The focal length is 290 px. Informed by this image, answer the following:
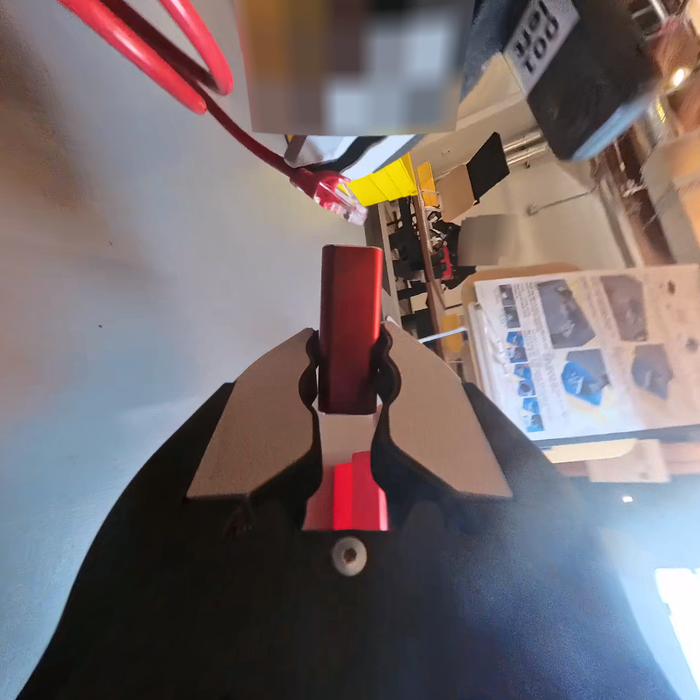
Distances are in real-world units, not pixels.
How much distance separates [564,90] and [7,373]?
0.877ft

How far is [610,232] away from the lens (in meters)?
3.976

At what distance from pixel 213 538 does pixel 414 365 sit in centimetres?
7.3

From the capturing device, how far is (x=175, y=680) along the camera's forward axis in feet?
0.124

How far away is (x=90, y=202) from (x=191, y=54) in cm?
16.0

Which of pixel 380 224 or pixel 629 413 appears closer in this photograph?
pixel 629 413

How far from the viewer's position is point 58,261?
0.114 meters

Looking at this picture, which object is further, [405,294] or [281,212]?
[405,294]

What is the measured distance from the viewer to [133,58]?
0.077m

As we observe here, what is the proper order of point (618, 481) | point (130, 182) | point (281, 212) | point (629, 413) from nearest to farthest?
point (130, 182)
point (281, 212)
point (629, 413)
point (618, 481)

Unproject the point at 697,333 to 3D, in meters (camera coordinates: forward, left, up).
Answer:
(0.522, -0.617, 0.029)

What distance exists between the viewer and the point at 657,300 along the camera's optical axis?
53.1cm

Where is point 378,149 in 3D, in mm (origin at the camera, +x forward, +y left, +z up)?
(157, -15, 107)

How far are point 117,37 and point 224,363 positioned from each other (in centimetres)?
13.8

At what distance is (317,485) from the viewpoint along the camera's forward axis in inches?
3.03

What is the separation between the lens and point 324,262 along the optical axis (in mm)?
110

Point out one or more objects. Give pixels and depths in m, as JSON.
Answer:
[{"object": "plug", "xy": [333, 193], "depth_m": 0.126}, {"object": "instruction sheet", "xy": [587, 352], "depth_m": 0.503}, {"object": "yellow bin", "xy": [382, 181], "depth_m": 0.447}]

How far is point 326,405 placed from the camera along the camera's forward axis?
11.2 centimetres
